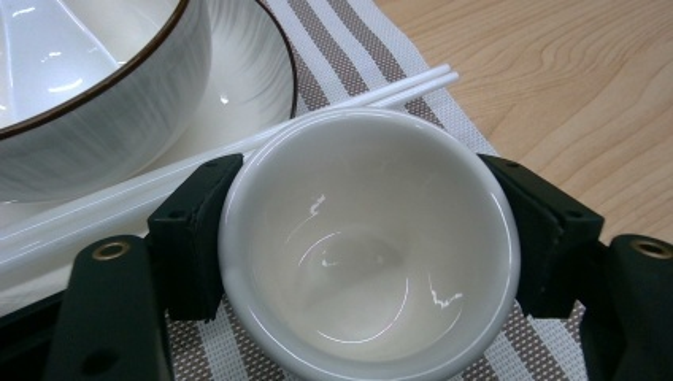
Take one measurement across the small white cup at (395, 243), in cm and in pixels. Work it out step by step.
Real span ≈ 6.9 cm
Endpoints: (221, 243), (518, 243)
Span in the image = 518 - 221 = 297 px
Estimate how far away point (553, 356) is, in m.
0.126
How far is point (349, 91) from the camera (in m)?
0.180
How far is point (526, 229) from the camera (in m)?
0.082
